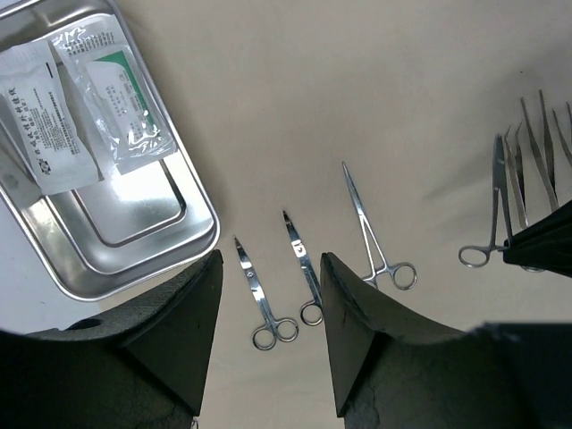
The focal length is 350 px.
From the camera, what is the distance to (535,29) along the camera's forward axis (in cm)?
33.8

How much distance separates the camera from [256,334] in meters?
0.382

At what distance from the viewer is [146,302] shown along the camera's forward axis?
0.089 metres

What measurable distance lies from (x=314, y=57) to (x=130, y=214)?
0.759 ft

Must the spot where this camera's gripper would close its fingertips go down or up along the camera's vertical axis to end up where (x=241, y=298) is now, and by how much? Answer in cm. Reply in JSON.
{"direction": "down", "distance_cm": 6.7}

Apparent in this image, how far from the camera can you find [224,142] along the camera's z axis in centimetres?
33.6

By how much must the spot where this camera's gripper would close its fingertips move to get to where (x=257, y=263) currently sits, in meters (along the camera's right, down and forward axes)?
(-0.022, 0.029, 0.217)

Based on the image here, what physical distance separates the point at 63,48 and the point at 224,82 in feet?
0.458

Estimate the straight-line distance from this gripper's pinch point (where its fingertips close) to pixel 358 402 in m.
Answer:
0.080

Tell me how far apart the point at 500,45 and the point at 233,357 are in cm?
42.1

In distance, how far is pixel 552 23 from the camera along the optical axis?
1.111 feet

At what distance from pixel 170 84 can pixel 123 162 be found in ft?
0.276

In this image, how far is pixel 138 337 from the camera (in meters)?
0.065

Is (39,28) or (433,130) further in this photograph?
(433,130)

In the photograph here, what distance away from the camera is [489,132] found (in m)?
0.357

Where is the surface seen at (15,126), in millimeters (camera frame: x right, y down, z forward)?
(-243, -83, 314)

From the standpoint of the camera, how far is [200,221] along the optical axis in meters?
0.351

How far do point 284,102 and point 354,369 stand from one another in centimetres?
29.3

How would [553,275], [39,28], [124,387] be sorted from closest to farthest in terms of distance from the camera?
[124,387] → [39,28] → [553,275]

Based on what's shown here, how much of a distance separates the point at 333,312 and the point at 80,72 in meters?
0.318

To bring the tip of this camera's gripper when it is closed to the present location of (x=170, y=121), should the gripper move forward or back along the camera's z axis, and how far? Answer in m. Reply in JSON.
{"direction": "forward", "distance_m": 0.141}

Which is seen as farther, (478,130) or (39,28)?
(478,130)

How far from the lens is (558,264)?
251mm

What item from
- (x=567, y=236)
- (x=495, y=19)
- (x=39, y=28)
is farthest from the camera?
(x=495, y=19)

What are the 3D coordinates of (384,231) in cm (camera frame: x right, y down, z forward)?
(10.6, 1.4, 37.1)

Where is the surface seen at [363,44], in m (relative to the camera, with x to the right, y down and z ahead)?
(0.074, -0.164, 0.328)

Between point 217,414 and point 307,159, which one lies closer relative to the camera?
point 307,159
